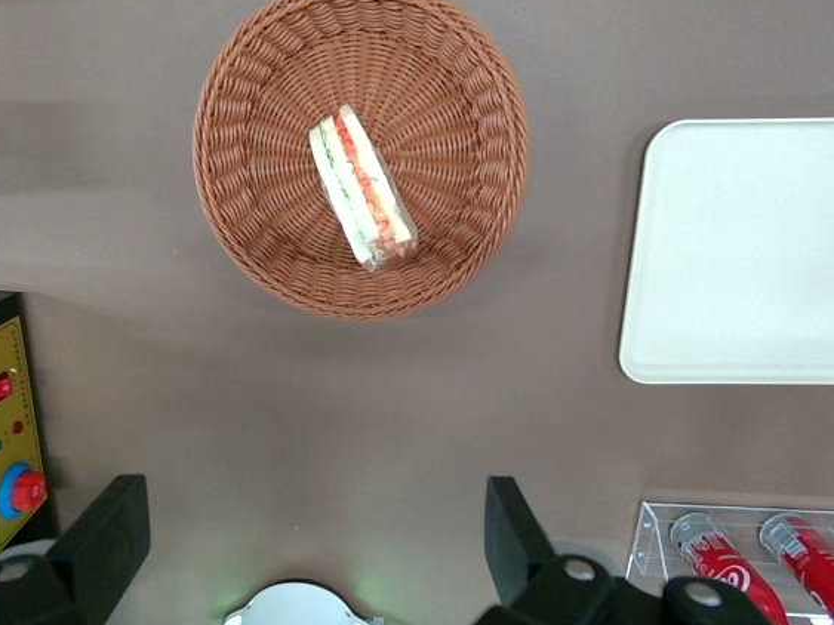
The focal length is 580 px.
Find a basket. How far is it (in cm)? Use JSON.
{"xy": [242, 116], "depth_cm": 53.3}
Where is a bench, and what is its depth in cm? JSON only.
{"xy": [331, 412], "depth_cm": 64.0}
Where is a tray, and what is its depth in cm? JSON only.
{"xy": [732, 249], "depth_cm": 56.2}
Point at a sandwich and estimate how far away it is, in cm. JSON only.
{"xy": [362, 191], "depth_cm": 47.3}
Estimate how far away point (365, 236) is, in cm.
45.7
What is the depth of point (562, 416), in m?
0.628
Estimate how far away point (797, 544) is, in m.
0.611
